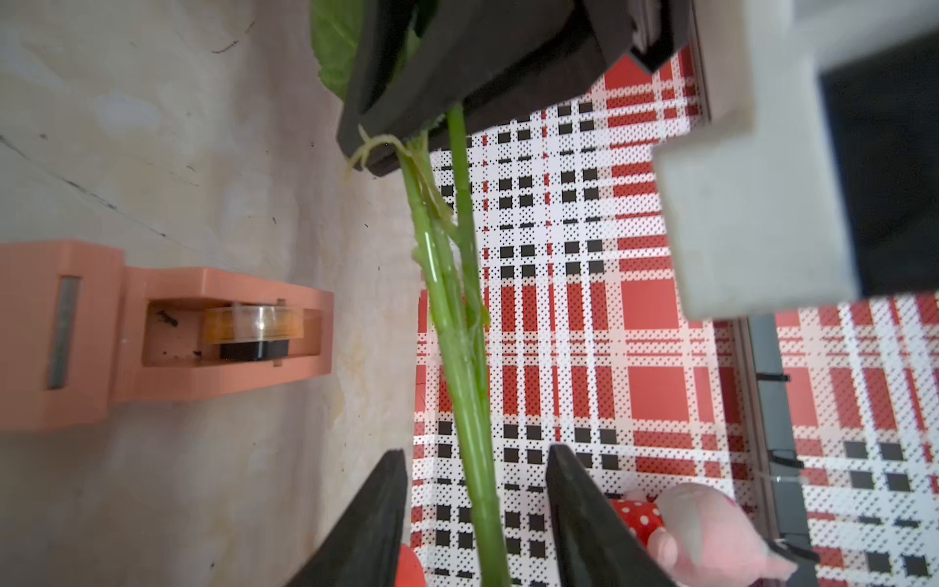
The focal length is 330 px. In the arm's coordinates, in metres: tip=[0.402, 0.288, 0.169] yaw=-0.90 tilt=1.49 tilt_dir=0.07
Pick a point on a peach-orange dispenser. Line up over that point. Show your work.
Peach-orange dispenser: pixel (105, 341)
Where the gripper would land: (475, 476)
Error right in the image: about -0.038 m
Error up in the image: about 0.030 m
Image right, in the arm's axes = (cos(yaw), sin(yaw)) = (cos(-0.90), sin(-0.90)) = (0.622, -0.783)
Image up, in the arm's axes = (-sin(yaw), cos(yaw)) = (0.783, 0.622)
Move = error right * image right + error up * image up = -0.038 * (0.622, -0.783) + 0.030 * (0.783, 0.622) = (0.000, 0.048) m
New position = tip + move = (0.402, 0.288) + (0.000, 0.048) = (0.402, 0.336) m
Length of the move = sqrt(0.000^2 + 0.048^2) = 0.048 m
Lined up to begin with (within 0.02 m)? 0.048 >= 0.02, so no
